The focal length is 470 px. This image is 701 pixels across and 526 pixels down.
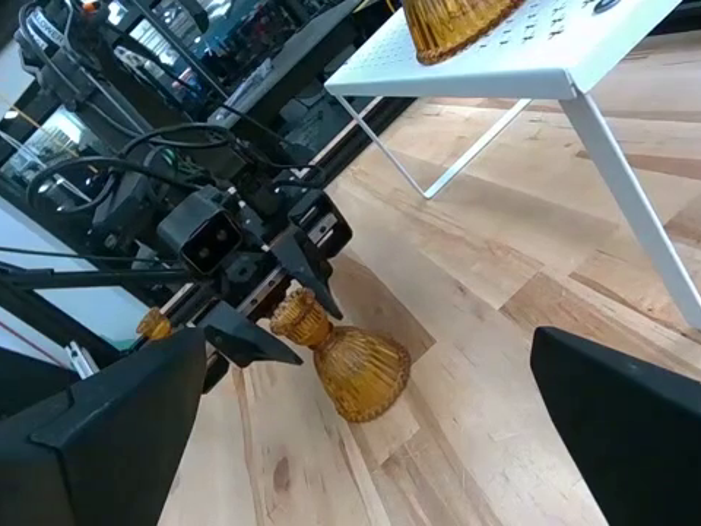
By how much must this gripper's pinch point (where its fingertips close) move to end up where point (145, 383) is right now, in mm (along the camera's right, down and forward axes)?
(-40, 1, -33)

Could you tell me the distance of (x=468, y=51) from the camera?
0.224 m

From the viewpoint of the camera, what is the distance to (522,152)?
0.438m

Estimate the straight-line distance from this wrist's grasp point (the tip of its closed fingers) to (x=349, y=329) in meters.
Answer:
0.237

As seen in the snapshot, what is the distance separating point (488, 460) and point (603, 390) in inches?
7.42

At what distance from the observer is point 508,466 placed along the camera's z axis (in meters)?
0.243

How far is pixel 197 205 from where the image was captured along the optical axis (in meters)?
0.343

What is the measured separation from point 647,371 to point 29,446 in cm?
9.3

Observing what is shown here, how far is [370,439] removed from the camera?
1.052ft

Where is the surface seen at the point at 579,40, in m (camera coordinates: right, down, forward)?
(0.074, -0.072, 0.156)

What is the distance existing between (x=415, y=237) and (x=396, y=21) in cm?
19.1

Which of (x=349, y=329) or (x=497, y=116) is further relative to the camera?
(x=497, y=116)

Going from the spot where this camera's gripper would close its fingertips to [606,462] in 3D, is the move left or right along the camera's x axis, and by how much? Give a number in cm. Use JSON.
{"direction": "right", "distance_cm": 3.9}

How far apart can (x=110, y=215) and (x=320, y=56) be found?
799 mm

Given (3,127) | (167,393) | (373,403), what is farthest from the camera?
(3,127)

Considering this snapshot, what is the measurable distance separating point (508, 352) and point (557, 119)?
0.823 ft

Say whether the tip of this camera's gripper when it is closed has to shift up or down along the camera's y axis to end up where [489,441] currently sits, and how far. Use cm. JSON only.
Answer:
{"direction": "down", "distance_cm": 7.8}

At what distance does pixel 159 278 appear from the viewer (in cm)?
74.1

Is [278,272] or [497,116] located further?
[497,116]

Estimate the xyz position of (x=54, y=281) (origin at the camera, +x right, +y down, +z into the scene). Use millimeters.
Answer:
(-445, 27, 692)

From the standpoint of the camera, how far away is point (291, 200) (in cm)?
38.7

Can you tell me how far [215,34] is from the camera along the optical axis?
299.7cm

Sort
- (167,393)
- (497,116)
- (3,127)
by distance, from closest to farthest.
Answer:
(167,393), (497,116), (3,127)

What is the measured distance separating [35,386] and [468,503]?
3.399m

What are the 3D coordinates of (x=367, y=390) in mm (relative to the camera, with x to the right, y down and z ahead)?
(11, 88, 329)

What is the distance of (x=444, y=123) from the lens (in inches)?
23.82

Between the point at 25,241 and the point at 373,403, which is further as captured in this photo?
the point at 25,241
